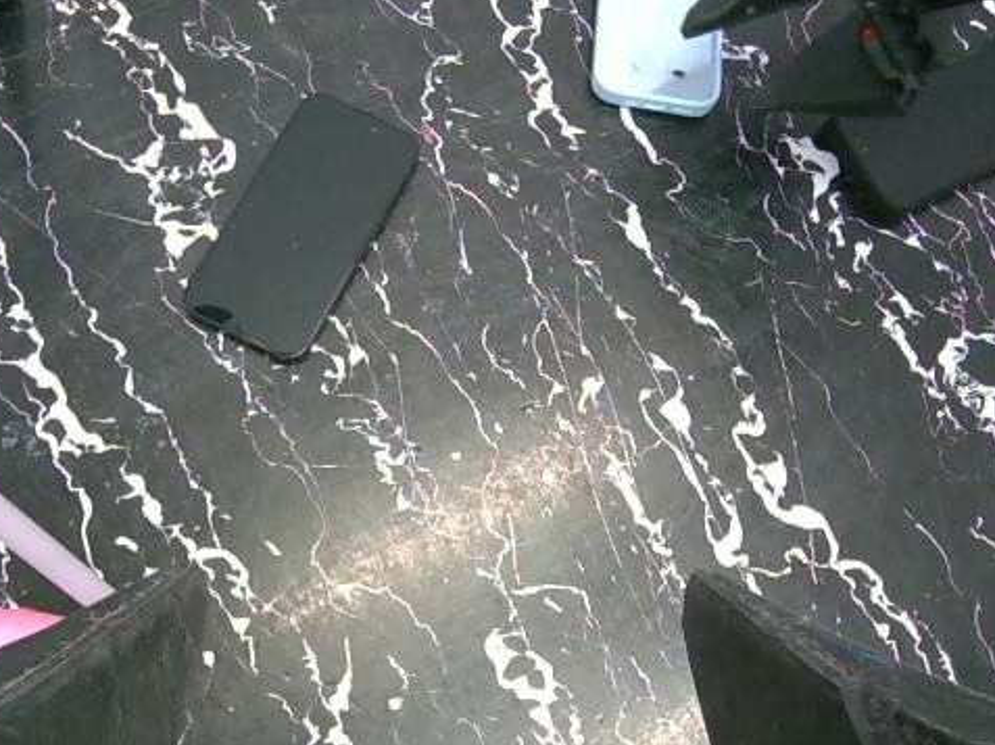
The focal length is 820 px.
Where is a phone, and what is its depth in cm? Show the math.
Position in the image: (272, 276)
Opposite edges: (246, 192), (359, 260)
Size in pixels = √((359 - 246)² + (260 - 192)²) = 132 px
Physical size ≈ 7.1 cm
Distance = focal length × physical size / size in pixels = 820 × 7.1 / 132 = 44.1 cm
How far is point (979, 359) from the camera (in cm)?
46.7
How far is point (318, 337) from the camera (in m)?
0.422
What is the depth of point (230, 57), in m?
0.456
